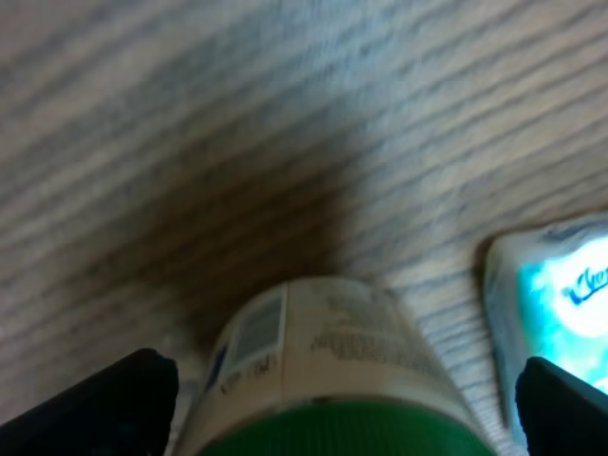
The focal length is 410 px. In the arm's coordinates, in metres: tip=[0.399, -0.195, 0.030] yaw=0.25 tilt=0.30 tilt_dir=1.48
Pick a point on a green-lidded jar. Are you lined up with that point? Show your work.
Green-lidded jar: pixel (331, 385)
Spot straight below the gripper: (328, 318)
Offset right in the picture ~ -0.004 m
Offset up in the picture ~ 0.014 m (as if seen from straight overhead; perspective puts the point's pixel below the landing spot)
Picture right, in the arm's axes = (cos(yaw), sin(yaw)) = (cos(0.25), sin(0.25)) = (0.969, 0.247)
Picture up, in the arm's axes = (-sin(yaw), cos(yaw)) = (-0.247, 0.969)
Move = offset right * picture right + offset up * picture up = -0.004 * (0.969, 0.247) + 0.014 * (-0.247, 0.969) = (-0.007, 0.013) m
Target = tip + move = (0.399, -0.195) + (-0.007, 0.013) = (0.392, -0.182) m
Distance to move = sqrt((-0.007)**2 + 0.013**2) = 0.015 m
Lined up (within 0.02 m)? 0.015 < 0.02, so yes
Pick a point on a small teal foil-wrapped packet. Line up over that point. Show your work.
Small teal foil-wrapped packet: pixel (595, 278)
Spot straight below the gripper: (328, 318)
Offset right in the picture ~ 0.068 m
Offset up in the picture ~ 0.020 m
Picture right, in the arm's axes = (cos(yaw), sin(yaw)) = (cos(0.25), sin(0.25)) = (0.969, 0.247)
Picture up, in the arm's axes = (-sin(yaw), cos(yaw)) = (-0.247, 0.969)
Move = offset right * picture right + offset up * picture up = 0.068 * (0.969, 0.247) + 0.020 * (-0.247, 0.969) = (0.061, 0.036) m
Target = tip + move = (0.399, -0.195) + (0.061, 0.036) = (0.460, -0.159) m
Distance to move = sqrt(0.061**2 + 0.036**2) = 0.071 m
Lined up already (within 0.02 m)? 0.071 >= 0.02, so no
